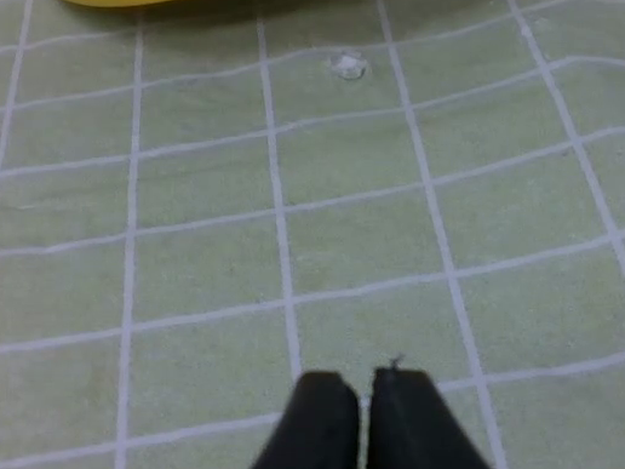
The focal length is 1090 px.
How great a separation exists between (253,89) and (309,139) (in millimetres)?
37

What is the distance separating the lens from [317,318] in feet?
1.019

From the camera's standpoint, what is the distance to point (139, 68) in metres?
0.410

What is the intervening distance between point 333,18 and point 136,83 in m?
0.079

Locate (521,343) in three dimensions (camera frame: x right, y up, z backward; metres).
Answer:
(0.056, -0.029, -0.293)

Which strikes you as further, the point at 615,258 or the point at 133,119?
the point at 133,119

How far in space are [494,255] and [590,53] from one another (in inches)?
3.94

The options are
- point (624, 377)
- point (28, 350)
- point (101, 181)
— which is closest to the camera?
point (624, 377)

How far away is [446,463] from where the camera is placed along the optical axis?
0.094 meters

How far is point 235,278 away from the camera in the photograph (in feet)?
1.070

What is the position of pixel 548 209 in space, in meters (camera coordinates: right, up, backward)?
(0.071, 0.008, -0.326)

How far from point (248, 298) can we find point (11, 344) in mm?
69

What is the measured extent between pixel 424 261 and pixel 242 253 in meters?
0.056

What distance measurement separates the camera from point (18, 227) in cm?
35.5

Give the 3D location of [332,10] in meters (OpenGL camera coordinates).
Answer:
(0.008, 0.087, -0.420)

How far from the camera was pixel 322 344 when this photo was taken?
0.303 m

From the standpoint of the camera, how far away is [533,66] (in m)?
0.375

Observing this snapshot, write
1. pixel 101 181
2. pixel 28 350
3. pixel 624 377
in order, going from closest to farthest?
pixel 624 377
pixel 28 350
pixel 101 181

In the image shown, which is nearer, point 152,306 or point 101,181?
point 152,306

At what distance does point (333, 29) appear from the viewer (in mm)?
410

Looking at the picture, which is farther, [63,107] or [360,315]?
[63,107]

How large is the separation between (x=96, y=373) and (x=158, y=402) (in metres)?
0.022

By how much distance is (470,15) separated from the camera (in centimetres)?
40.4
